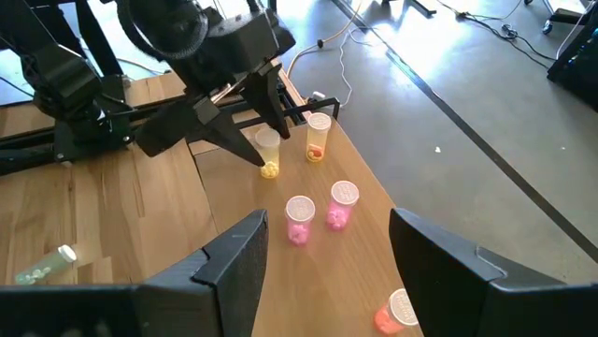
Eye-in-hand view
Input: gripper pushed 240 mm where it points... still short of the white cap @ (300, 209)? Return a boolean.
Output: false
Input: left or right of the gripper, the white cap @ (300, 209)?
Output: Hmm, left.
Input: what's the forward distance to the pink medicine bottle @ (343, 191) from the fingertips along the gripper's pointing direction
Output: Around 165 mm forward.
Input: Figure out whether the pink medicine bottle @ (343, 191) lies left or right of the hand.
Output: Right, that's it.
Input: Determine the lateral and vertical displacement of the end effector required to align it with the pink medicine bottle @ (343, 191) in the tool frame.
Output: You'd move 25 mm right and 65 mm down.
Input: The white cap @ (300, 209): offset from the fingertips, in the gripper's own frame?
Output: Go 15 mm left, 74 mm down and 147 mm forward.
